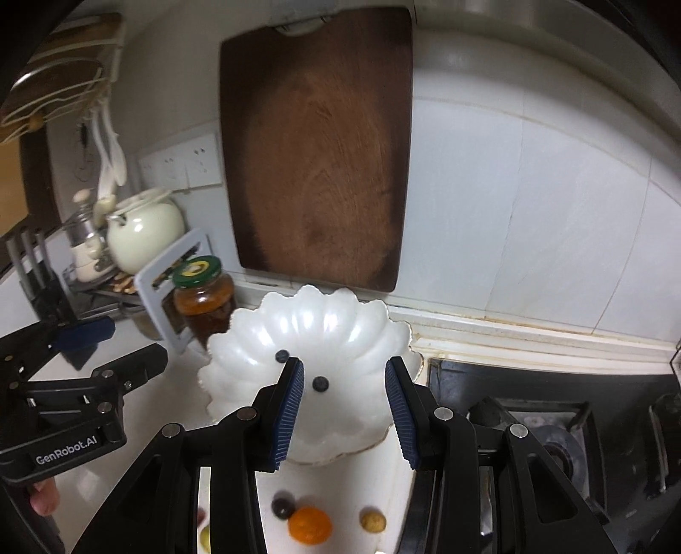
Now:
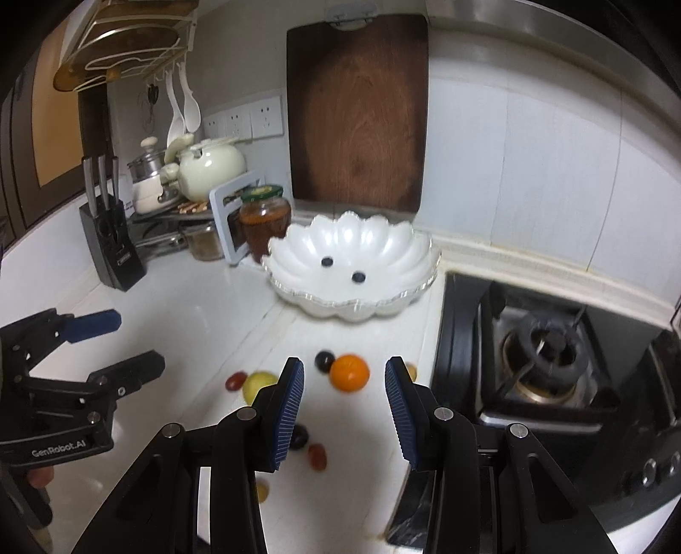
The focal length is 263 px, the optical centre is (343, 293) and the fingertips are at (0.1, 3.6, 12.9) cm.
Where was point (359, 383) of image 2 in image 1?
[320, 539]
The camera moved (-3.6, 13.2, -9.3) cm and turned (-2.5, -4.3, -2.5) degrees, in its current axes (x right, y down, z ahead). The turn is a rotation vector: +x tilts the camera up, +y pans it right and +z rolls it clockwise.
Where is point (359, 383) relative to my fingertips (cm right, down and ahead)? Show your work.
Same point in image 1: (320, 539)
Lens distortion: too large to triangulate
Estimated depth ≈ 26.9 cm
Right of the camera ≈ 1.7 cm
Down from the camera ≈ 9.6 cm
Offset = (right, down, depth) - fingertips = (1.7, 9.6, 26.9) - (0.1, 3.6, 12.9) = (1.6, 6.0, 14.0) cm
Is that point where the fingertips would close? no
